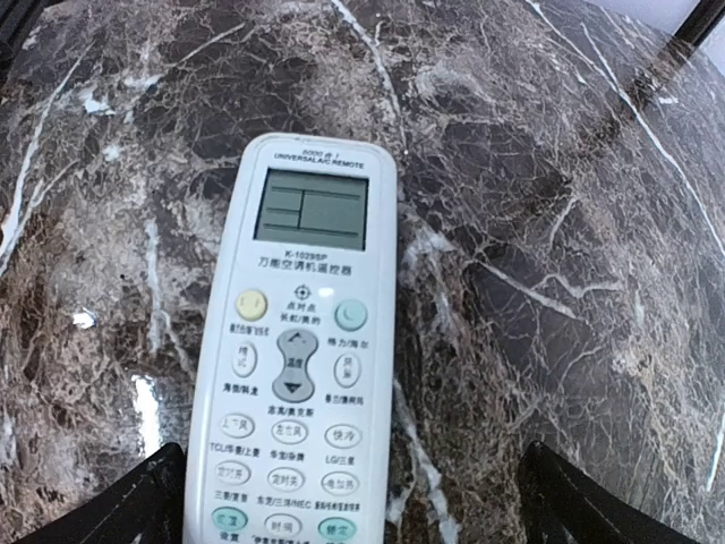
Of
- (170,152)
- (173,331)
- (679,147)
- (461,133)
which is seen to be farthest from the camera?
(679,147)

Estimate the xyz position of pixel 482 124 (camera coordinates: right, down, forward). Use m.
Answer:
(0.059, -0.067, 0.160)

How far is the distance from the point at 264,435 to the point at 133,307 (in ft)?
0.208

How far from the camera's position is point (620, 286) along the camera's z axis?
13.9cm

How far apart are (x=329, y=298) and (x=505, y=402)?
0.069 m

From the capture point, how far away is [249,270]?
98 mm

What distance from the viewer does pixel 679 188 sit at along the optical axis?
0.566 feet

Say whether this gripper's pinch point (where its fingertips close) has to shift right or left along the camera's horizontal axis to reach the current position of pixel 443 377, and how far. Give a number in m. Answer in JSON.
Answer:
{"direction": "right", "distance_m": 0.028}

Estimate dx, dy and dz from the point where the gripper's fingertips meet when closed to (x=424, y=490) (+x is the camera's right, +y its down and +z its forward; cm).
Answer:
(2.1, 1.3, 0.9)

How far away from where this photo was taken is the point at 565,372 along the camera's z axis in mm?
122

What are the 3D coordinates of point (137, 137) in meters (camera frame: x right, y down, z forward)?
(-0.087, -0.055, 0.135)

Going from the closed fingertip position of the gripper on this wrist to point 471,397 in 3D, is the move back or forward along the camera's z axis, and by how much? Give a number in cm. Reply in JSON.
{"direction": "forward", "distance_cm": 2.1}

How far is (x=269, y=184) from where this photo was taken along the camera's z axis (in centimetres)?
10.8

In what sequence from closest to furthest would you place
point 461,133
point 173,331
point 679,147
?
1. point 173,331
2. point 461,133
3. point 679,147

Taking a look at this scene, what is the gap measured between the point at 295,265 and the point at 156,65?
0.447 feet

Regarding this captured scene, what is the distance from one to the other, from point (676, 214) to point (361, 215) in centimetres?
18.9

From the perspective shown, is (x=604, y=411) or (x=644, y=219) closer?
(x=604, y=411)

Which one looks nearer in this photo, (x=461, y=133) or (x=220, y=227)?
(x=220, y=227)

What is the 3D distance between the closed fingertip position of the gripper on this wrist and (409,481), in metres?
0.022

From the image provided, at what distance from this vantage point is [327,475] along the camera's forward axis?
0.082 meters

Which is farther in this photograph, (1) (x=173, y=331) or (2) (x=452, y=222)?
(2) (x=452, y=222)

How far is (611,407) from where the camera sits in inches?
4.67

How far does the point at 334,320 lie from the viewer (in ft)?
0.314

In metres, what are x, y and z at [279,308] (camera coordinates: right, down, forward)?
(-0.018, 0.009, 0.095)

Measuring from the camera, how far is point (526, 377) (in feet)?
0.392

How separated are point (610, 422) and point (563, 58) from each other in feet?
0.706

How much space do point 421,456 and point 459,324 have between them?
0.144ft
